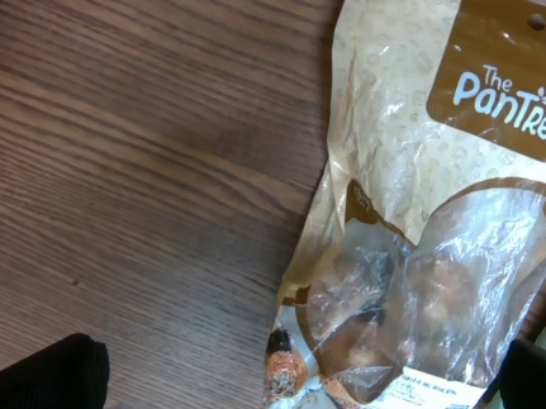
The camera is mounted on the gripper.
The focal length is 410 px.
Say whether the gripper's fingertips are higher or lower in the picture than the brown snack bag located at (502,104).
lower

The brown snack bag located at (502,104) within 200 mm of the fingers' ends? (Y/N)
Y

